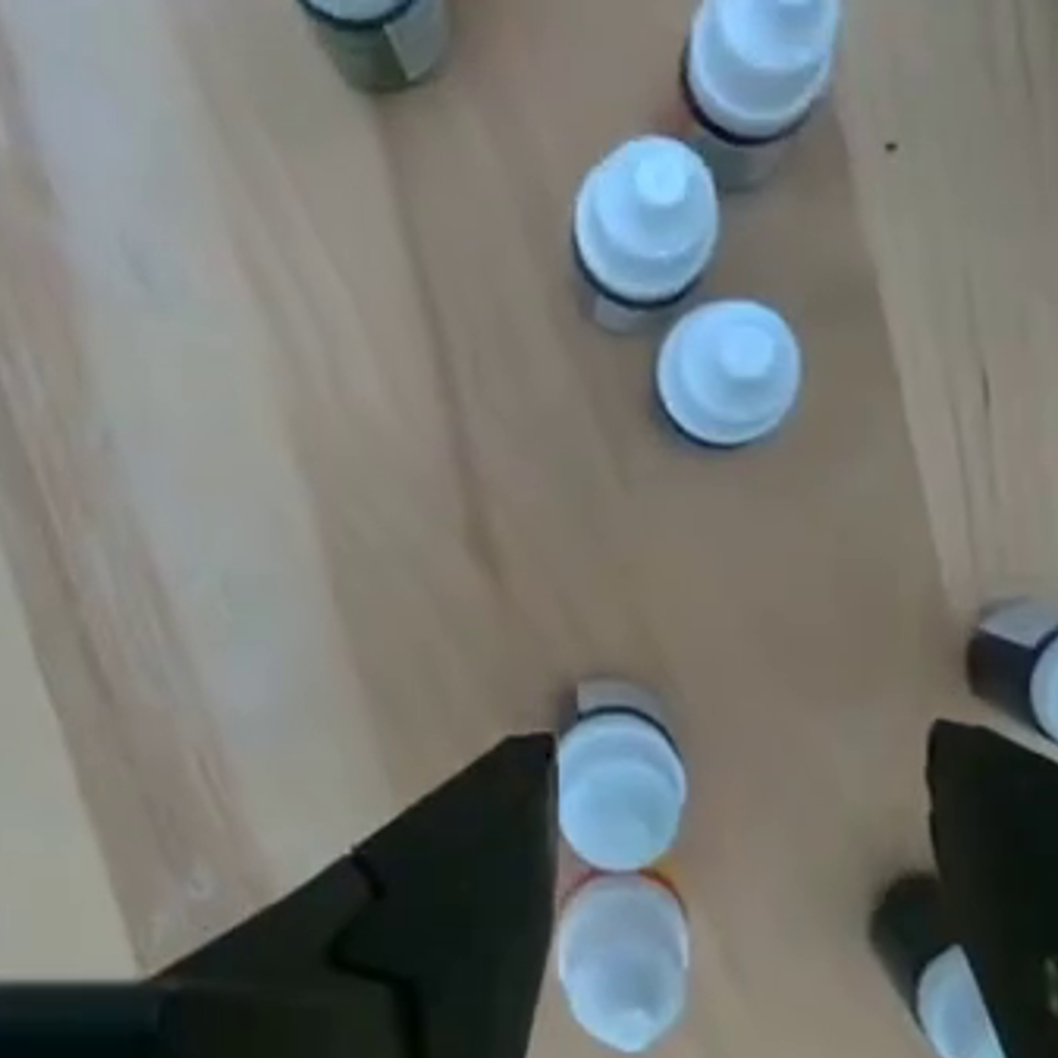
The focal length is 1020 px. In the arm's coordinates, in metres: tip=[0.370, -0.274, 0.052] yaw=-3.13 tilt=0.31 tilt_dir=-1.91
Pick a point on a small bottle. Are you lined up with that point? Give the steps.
Small bottle: pixel (645, 215)
Where the gripper would land: (672, 681)
Error right in the image ≈ -0.008 m
Error up in the image ≈ 0.059 m
Image right, in the arm's axes = (cos(yaw), sin(yaw)) = (cos(-3.13), sin(-3.13)) = (-1.000, -0.012)
Image up, in the arm's axes = (-sin(yaw), cos(yaw)) = (0.012, -1.000)
Move = error right * image right + error up * image up = -0.008 * (-1.000, -0.012) + 0.059 * (0.012, -1.000) = (0.009, -0.059) m
Target = tip + move = (0.370, -0.274) + (0.009, -0.059) = (0.379, -0.333) m
Length of the move = sqrt(0.009^2 + (-0.059)^2) = 0.060 m
Lined up (within 0.02 m)? 0.060 >= 0.02, so no
